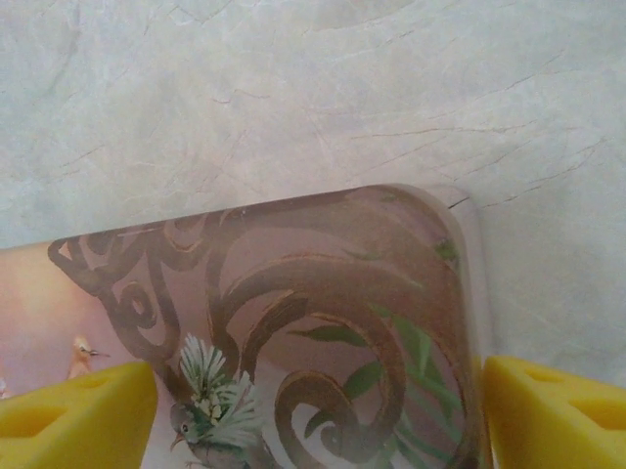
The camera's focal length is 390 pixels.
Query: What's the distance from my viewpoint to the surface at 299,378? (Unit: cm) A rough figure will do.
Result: 8 centimetres
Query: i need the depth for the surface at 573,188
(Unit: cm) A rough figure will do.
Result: 12 centimetres
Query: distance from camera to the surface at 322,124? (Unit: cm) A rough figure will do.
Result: 16 centimetres
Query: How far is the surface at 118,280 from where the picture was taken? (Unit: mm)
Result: 107 millimetres
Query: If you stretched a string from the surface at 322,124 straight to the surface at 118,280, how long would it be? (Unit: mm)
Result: 99 millimetres
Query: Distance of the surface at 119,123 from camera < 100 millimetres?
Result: nope
